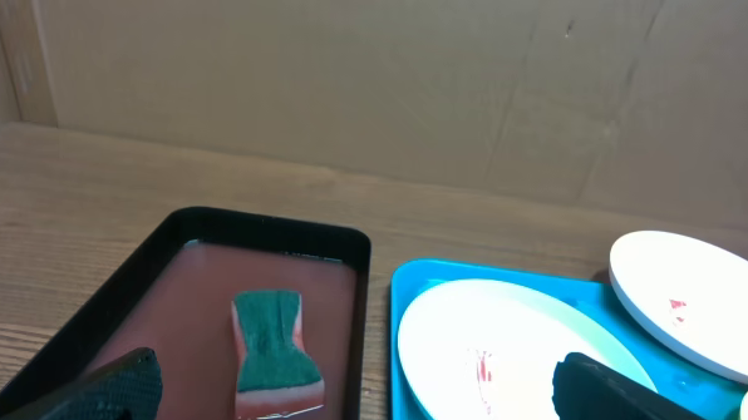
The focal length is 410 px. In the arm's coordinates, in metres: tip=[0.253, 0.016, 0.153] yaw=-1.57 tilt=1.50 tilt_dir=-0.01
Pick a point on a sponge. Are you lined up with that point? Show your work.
Sponge: at (275, 351)
Where the gripper would land if it went straight down: below the image
Error right in the image ≈ -0.036 m
Error up in the image ≈ 0.127 m
Image right, in the arm's axes = (cos(yaw), sin(yaw)) = (cos(-1.57), sin(-1.57)) = (0.001, -1.000)
Image up, in the arm's axes = (-sin(yaw), cos(yaw)) = (1.000, 0.001)
Move = error right × image right + error up × image up = -0.036 × (0.001, -1.000) + 0.127 × (1.000, 0.001) = (0.127, 0.036) m
New position = tip + move = (0.253, 0.016) + (0.127, 0.036) = (0.380, 0.052) m
Length of the move = √(0.127² + 0.036²) = 0.132 m
Lined up (within 0.02 m)? 0.132 ≥ 0.02, so no
